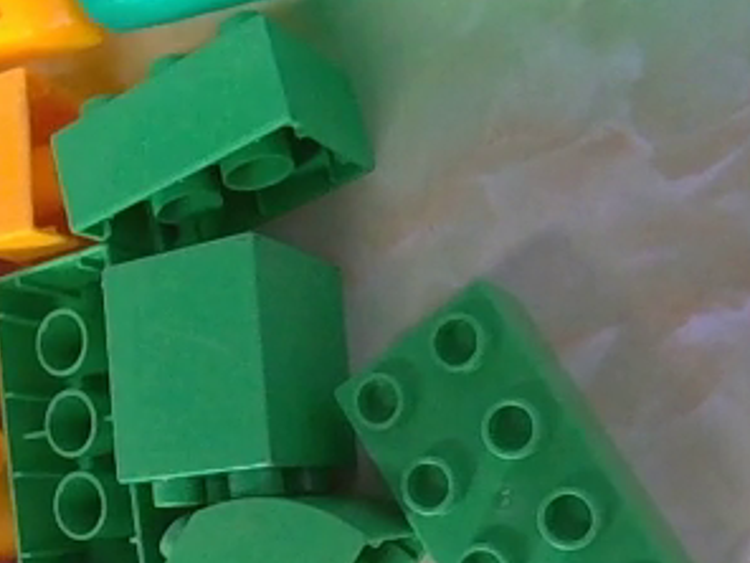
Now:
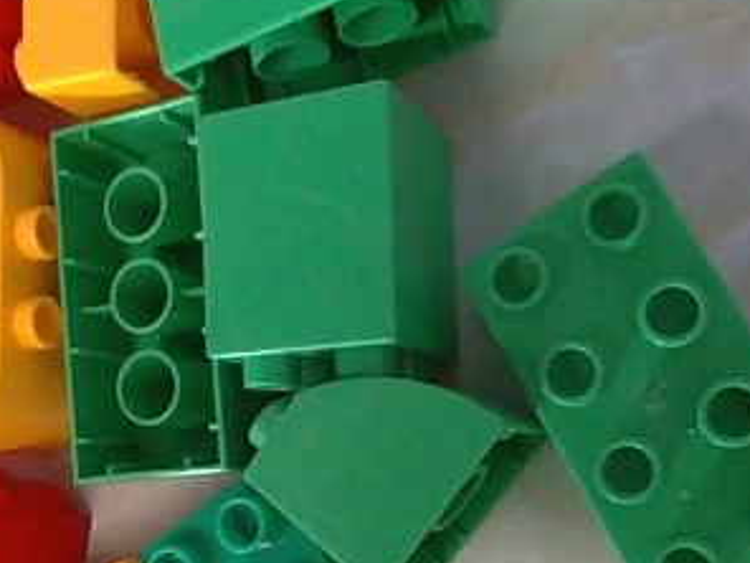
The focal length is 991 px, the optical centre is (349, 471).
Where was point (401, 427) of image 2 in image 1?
[280, 542]
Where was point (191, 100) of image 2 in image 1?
[101, 248]
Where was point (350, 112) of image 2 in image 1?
[223, 262]
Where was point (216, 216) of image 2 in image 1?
[119, 358]
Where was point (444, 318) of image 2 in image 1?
[335, 433]
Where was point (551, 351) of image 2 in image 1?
[409, 466]
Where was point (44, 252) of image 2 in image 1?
out of view
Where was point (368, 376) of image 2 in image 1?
[252, 496]
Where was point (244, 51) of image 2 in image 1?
[145, 204]
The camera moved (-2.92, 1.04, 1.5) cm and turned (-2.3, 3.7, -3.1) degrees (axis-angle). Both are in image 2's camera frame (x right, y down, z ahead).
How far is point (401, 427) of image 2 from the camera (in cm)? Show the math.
Match in image 1: (280, 542)
Lens distortion: small
Corrected for the turn = (280, 542) rotated by (2.3, -3.7, 3.1) degrees = (213, 497)
Disparity in x = 213 − 401 = -188 px
Pixels from centre = 213 − 349 = -136 px
Depth = (focal length × move right − pixels from centre × move ahead) ÷ disparity = (991 × (-2.92) − (-136) × 1.5) ÷ (-188) = (-2893.72 − (-204)) ÷ (-188) = -2689.72 ÷ (-188) = 14.3 cm
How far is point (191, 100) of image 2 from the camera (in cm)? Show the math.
Match in image 1: (101, 248)
Lens distortion: small
Corrected for the turn = (101, 248) rotated by (2.3, -3.7, 3.1) degrees = (43, 186)
Disparity in x = 43 − 191 = -148 px
Pixels from centre = 43 − 349 = -306 px
Depth = (focal length × move right − pixels from centre × move ahead) ÷ disparity = (991 × (-2.92) − (-306) × 1.5) ÷ (-148) = (-2893.72 − (-459)) ÷ (-148) = -2434.72 ÷ (-148) = 16.5 cm
